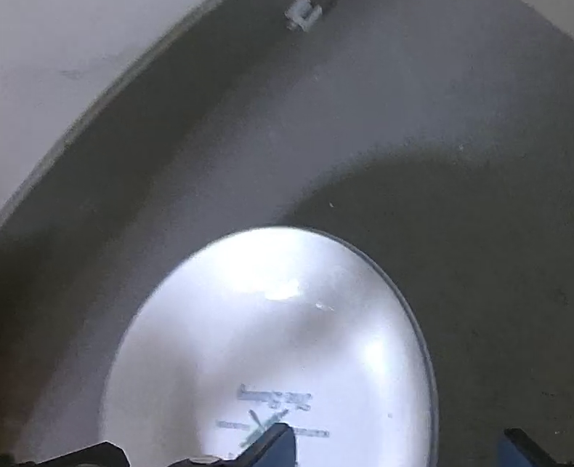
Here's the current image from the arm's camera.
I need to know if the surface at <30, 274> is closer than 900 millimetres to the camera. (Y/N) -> Y
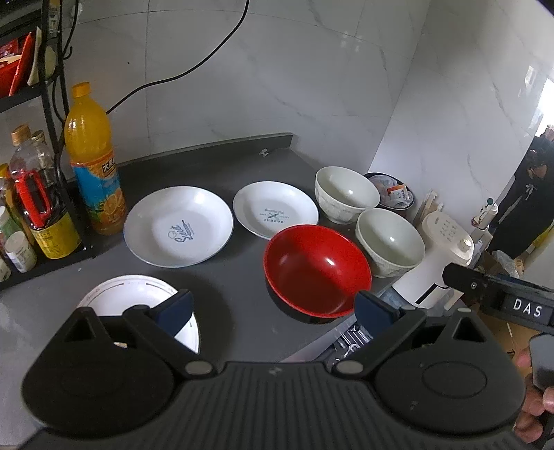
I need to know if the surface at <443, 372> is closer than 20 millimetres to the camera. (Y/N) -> N
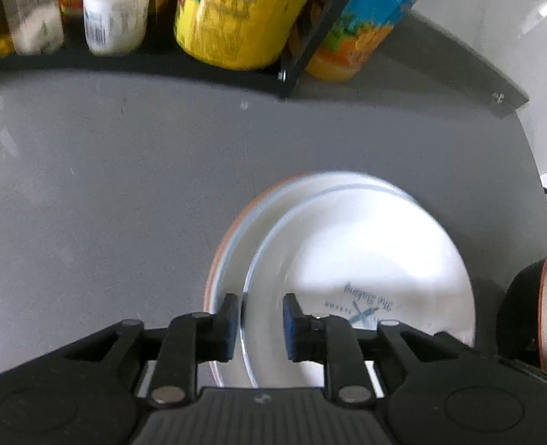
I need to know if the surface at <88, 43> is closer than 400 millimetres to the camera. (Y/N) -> Y
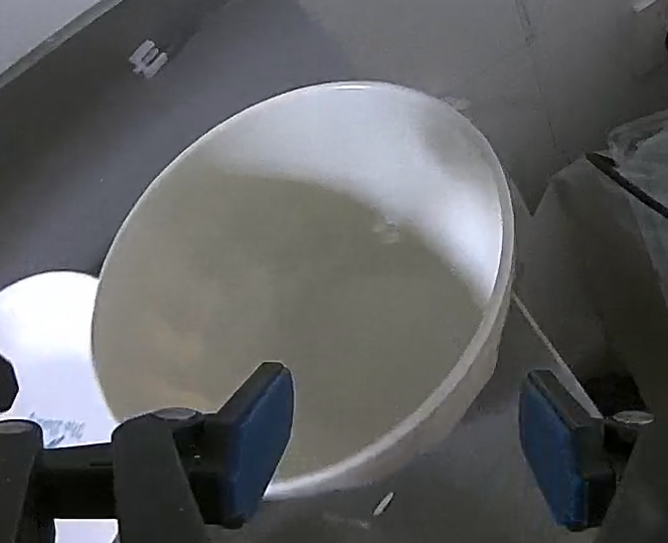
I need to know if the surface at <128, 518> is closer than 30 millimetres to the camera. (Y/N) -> N
